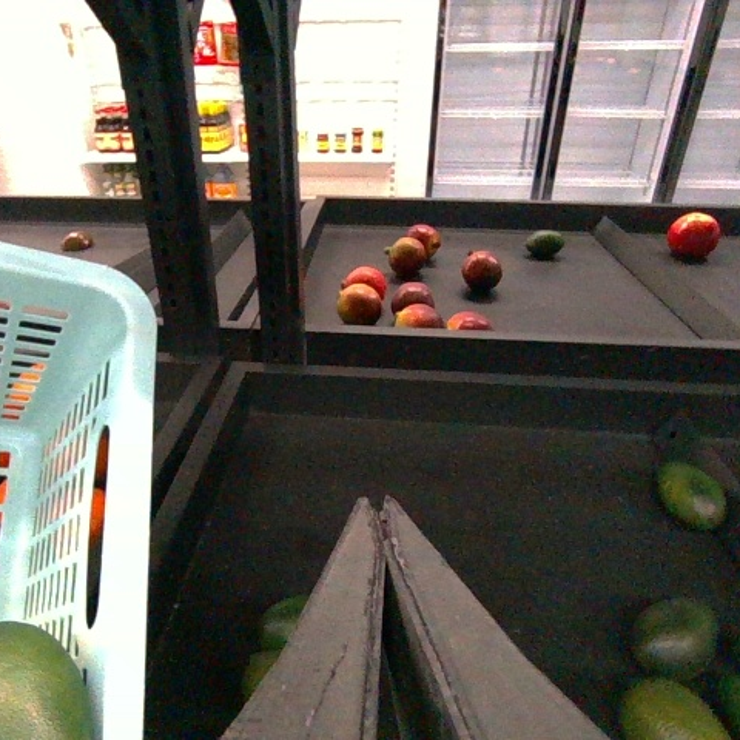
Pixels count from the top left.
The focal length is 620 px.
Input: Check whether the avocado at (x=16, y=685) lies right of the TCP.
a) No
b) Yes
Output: a)
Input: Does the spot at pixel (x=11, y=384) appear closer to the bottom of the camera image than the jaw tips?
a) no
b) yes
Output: a)
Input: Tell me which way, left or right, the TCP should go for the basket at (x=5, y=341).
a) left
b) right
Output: a)
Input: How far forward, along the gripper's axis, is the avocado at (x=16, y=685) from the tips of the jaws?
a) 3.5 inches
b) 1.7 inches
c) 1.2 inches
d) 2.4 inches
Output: a)
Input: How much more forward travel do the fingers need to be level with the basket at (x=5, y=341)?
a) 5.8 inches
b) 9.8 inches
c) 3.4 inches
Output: b)
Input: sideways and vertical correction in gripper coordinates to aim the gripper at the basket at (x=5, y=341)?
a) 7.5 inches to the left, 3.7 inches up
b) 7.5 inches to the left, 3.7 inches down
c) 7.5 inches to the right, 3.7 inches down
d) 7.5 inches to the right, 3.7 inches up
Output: b)
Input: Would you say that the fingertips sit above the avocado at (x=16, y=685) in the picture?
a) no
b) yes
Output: b)
